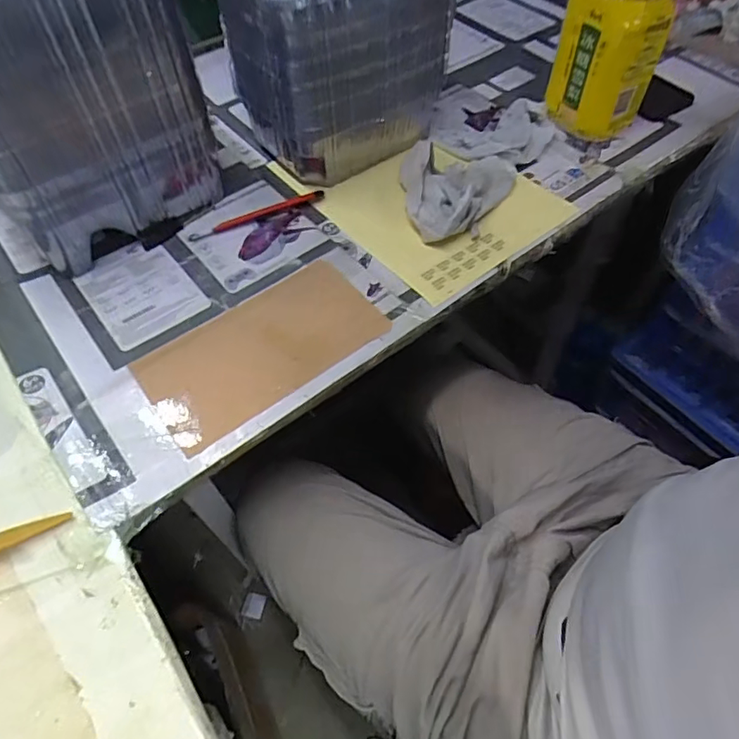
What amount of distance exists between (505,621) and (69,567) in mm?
348

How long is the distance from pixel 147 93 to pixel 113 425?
0.944 feet

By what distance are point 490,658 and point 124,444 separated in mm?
349

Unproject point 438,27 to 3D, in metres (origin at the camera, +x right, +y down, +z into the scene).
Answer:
(0.073, -0.358, 0.561)

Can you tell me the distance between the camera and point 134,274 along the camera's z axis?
1.751 feet

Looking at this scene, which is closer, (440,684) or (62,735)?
(62,735)

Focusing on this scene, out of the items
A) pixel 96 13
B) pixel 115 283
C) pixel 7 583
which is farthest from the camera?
pixel 115 283

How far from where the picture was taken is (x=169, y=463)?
1.352 ft

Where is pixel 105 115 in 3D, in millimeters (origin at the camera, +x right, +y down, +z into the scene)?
(-222, -213, 451)

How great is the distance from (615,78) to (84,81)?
0.503 metres

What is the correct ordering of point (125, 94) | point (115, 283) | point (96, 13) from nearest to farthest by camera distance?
point (96, 13) → point (125, 94) → point (115, 283)

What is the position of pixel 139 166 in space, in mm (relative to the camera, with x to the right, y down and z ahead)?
(-211, -186, 493)

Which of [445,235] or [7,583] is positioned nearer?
[7,583]

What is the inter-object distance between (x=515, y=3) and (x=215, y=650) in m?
1.090

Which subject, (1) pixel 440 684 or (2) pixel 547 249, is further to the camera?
(2) pixel 547 249

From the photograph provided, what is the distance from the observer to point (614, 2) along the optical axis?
53.1 centimetres

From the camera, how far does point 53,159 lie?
0.442 metres

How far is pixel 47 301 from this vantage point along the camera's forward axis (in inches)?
19.85

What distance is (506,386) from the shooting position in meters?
0.666

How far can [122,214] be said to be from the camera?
1.697ft

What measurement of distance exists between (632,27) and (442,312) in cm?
34.0

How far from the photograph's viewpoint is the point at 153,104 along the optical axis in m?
0.475

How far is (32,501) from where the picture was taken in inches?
15.43
